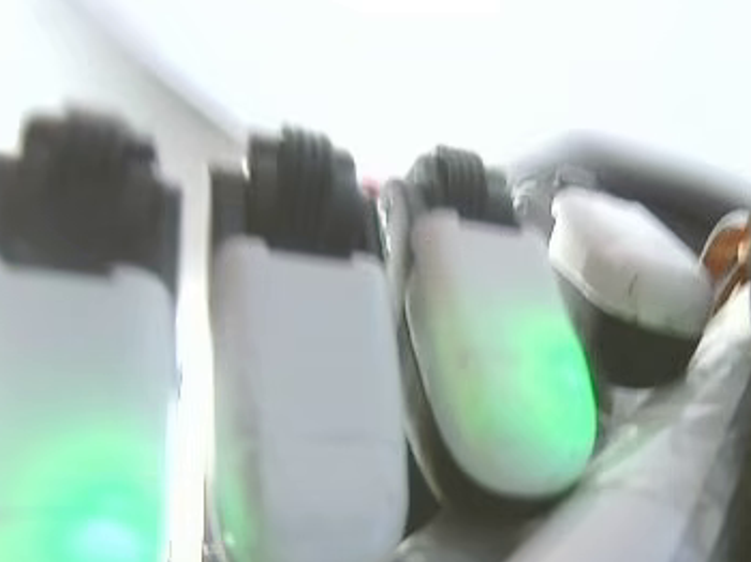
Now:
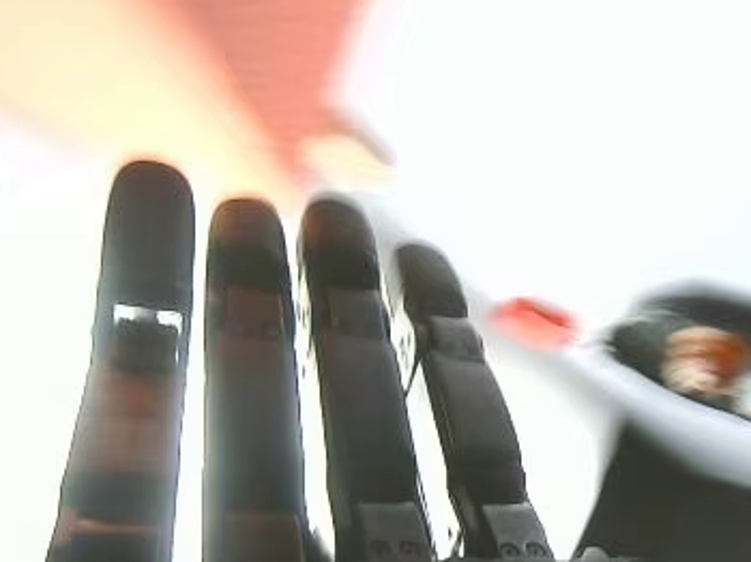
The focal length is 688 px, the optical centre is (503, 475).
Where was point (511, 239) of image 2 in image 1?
[315, 64]
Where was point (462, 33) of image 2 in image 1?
out of view
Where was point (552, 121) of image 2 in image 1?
out of view
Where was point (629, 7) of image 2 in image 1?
out of view
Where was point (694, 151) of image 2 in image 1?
out of view
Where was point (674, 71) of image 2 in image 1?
out of view
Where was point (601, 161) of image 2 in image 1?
out of view
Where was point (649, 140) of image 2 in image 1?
out of view
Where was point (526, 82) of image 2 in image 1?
out of view
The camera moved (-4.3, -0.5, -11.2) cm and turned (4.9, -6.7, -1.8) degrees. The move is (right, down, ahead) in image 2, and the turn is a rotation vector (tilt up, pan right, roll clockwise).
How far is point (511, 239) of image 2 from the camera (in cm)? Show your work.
Same point in image 1: (315, 64)
Lens distortion: too large to triangulate
Depth: about 40.1 cm
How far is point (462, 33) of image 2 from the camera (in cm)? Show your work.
Same point in image 1: out of view, so can't triangulate
Depth: about 24.9 cm
